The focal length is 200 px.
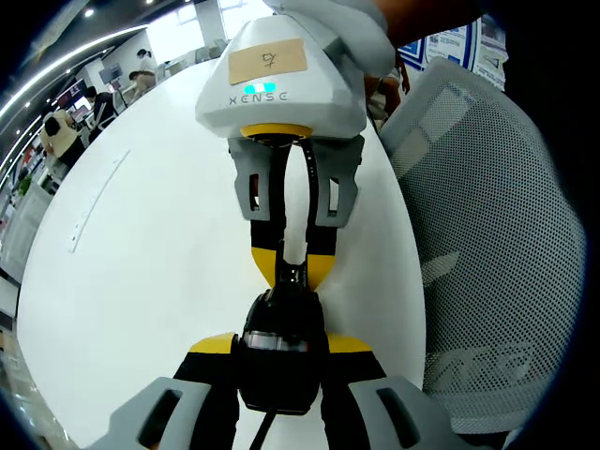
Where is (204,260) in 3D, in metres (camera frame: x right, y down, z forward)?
(-0.092, 0.024, 0.203)

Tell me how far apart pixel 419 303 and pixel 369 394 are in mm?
157

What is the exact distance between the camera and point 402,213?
21.4cm

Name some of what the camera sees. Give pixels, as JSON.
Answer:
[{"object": "grey mesh chair", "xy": [487, 263]}]

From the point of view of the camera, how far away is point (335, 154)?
11.3cm

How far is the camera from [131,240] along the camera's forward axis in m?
0.226

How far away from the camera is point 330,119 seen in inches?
2.19

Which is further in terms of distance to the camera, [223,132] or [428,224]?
[428,224]

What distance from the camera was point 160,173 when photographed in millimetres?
290

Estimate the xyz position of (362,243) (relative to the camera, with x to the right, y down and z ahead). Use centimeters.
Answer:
(7.7, 0.5, 20.0)

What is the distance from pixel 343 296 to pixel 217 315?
12.2 centimetres

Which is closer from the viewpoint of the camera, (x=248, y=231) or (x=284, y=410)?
(x=284, y=410)

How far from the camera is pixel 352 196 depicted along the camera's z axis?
0.123m

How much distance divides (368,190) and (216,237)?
0.637 ft

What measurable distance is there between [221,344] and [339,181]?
117 mm

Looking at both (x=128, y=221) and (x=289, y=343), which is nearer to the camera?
(x=289, y=343)

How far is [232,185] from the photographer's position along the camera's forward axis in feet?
0.831

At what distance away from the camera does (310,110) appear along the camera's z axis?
0.051 m
